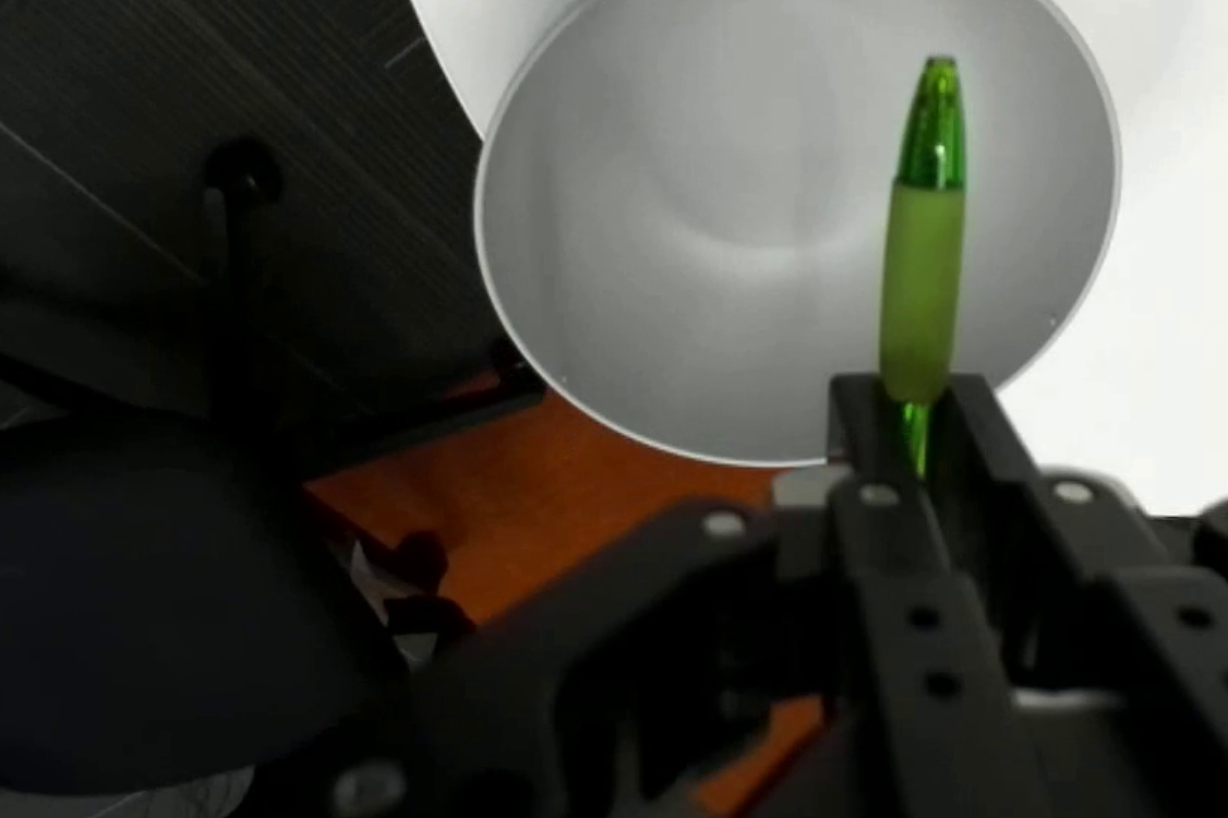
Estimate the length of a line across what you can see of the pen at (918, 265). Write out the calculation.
True size: about 1.1 cm
Endpoints: (883, 263), (961, 268)
Size in pixels = sqrt((961 - 883)^2 + (268 - 263)^2) = 78 px
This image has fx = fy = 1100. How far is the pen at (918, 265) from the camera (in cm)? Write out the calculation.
Depth = focal length * true size / size in pixels = 1100 * 1.1 / 78 = 15.5 cm
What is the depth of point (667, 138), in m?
0.336
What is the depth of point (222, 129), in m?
1.165
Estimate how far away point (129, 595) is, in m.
0.907
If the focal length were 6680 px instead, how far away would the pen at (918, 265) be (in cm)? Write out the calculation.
Depth = focal length * true size / size in pixels = 6680 * 1.1 / 78 = 94.2 cm
